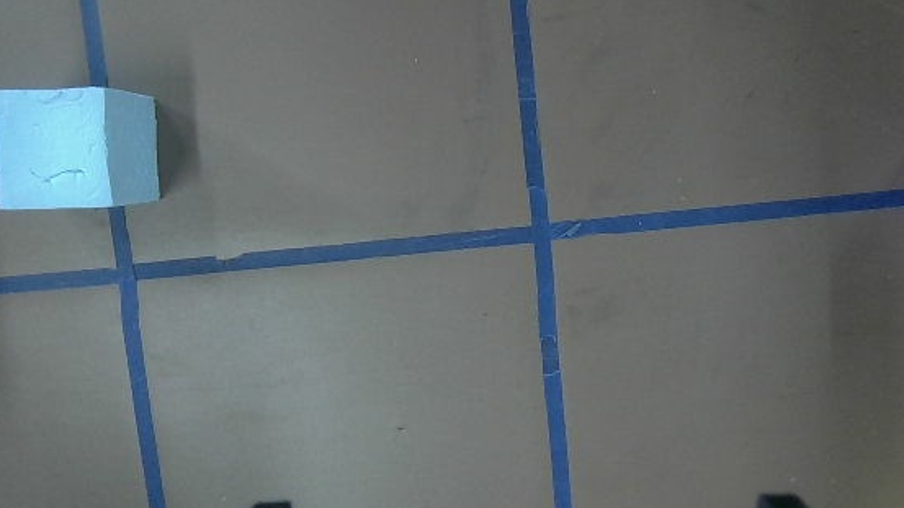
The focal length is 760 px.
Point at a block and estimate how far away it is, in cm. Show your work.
Position in the image: (74, 147)
Edge pixels: (71, 89), (76, 207)
Span in the image = √((76 - 71)² + (207 - 89)²) = 118 px
Actual span ≈ 5.9 cm
Distance = focal length · actual span / span in the image = 760 · 5.9 / 118 = 38.0 cm
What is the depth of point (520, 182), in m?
0.436
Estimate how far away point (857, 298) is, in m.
0.439
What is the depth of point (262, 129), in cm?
43.7
